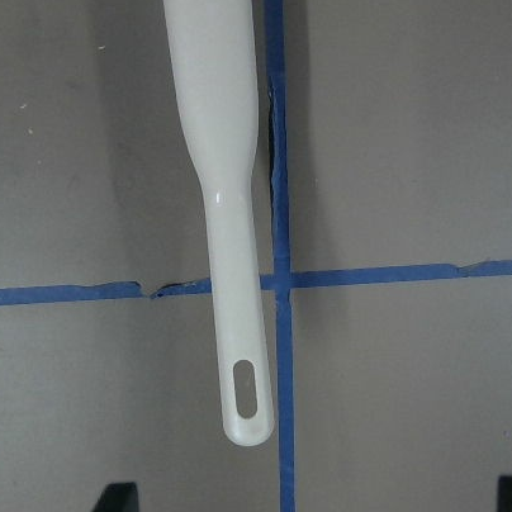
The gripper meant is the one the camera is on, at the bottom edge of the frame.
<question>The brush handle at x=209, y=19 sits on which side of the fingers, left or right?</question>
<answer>left</answer>
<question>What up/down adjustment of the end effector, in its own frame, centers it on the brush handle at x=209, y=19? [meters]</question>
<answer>up: 0.162 meters</answer>
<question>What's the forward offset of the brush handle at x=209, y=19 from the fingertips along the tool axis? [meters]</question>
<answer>about 0.117 meters</answer>
